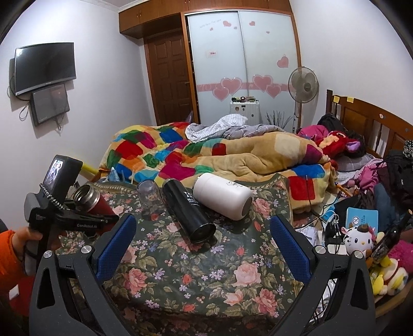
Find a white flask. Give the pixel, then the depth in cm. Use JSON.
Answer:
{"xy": [221, 195], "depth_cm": 35.6}

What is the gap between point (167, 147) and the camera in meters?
1.03

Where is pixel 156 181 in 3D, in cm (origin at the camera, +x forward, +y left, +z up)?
(70.6, 20.0, -4.7)

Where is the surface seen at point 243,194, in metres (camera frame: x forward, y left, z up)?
(0.338, -0.092, -0.052)

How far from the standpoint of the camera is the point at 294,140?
2.138ft

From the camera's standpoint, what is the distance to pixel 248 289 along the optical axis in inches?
8.98

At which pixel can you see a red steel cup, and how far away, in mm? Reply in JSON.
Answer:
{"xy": [93, 200], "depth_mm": 222}

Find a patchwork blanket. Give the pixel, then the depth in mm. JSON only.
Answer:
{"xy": [206, 155], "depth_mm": 889}

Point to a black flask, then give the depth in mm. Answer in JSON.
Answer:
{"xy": [188, 209], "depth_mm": 349}

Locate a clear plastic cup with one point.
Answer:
[149,197]

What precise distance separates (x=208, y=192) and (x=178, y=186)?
9.2 centimetres

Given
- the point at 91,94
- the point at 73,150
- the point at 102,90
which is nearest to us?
the point at 73,150

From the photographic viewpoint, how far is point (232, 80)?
189.5cm

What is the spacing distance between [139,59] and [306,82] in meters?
2.78

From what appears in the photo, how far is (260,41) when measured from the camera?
1.50 metres

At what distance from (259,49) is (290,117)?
3.489 ft

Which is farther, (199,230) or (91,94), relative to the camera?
(91,94)

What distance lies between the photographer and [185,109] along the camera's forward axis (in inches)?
110.75

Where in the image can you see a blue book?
[361, 217]

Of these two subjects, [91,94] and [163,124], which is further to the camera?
[163,124]

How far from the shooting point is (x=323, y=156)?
24.92 inches

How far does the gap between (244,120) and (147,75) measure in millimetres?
2418

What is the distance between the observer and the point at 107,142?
5.806 ft
